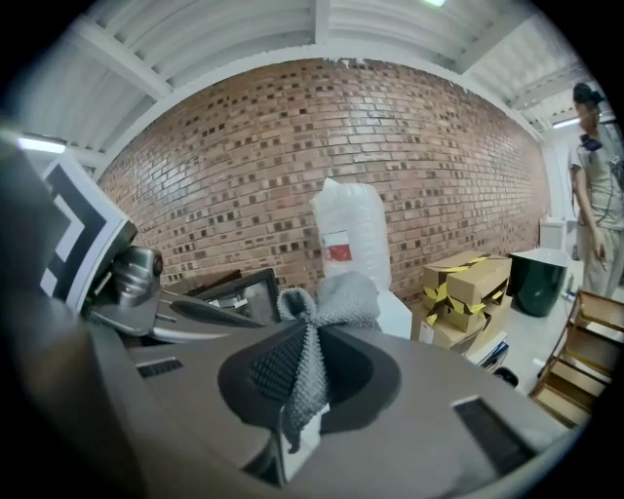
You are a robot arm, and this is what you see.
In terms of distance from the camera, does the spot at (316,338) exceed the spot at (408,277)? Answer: no
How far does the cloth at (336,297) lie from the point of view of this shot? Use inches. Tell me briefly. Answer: I'd estimate 4.0 in.
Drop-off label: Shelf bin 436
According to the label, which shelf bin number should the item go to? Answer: Shelf bin 436
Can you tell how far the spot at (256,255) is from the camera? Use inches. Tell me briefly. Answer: 31.3 in or so.
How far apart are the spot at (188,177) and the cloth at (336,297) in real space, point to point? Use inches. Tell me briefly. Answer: About 45.3 in, straight-line.
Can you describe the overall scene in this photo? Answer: A wide fisheye view shows an indoor space with a brick wall and a pale ribbed ceiling with lights. Cardboard boxes with yellow and black tape, a dark green container and a large white wrapped bundle are near the wall, and a person stands at the right. In the foreground is the grey gripper with a piece of grey textured fabric at its tip.
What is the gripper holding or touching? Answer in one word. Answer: Cloth
